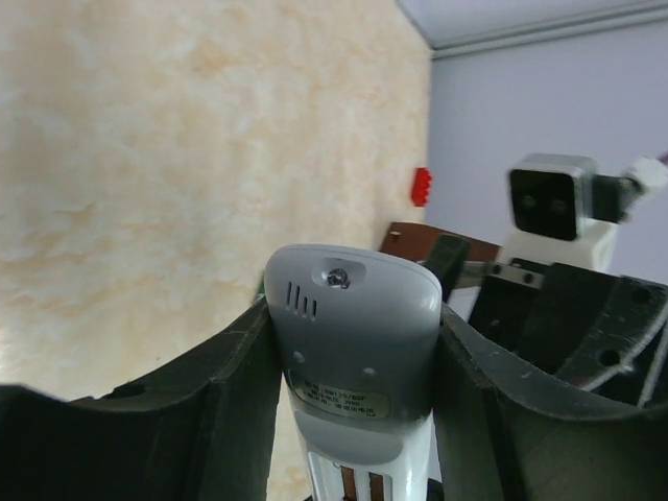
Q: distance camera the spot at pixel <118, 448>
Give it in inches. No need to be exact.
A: about 2 in
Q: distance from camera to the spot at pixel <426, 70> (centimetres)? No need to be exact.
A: about 83 cm
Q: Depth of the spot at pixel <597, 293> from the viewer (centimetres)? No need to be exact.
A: about 21 cm
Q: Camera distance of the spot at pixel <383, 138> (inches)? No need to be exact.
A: about 27 in
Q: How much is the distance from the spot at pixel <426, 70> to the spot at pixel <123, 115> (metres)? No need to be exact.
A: about 0.65 m
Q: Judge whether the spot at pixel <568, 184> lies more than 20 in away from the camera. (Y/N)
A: N
